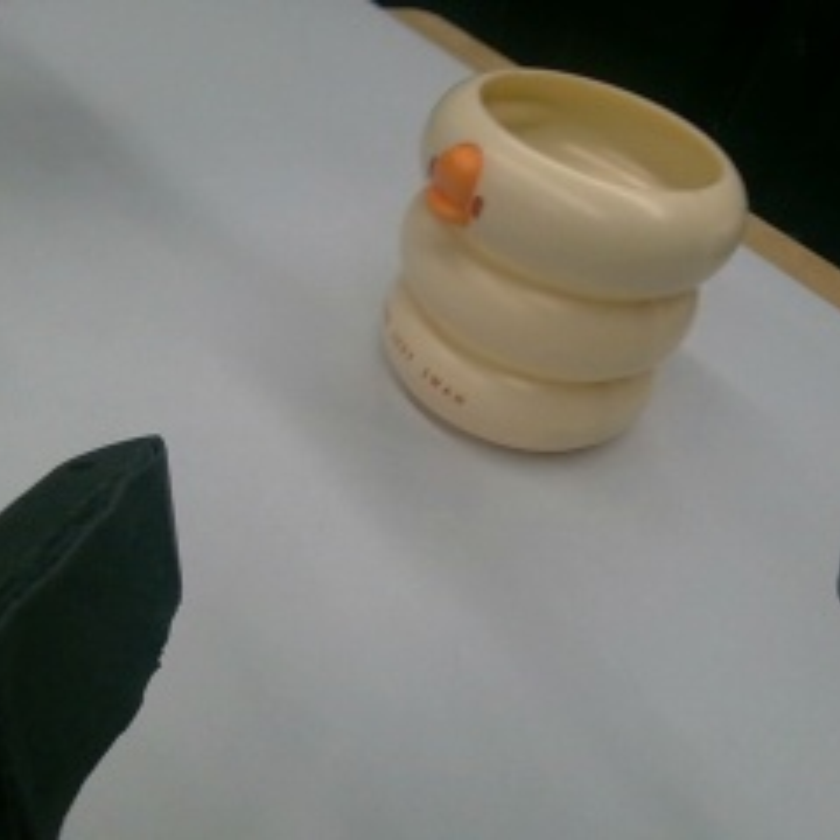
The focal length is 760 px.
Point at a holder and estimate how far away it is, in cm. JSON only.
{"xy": [558, 264], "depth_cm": 21.1}
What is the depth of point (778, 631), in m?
0.236
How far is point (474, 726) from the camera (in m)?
0.190
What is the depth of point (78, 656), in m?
0.069
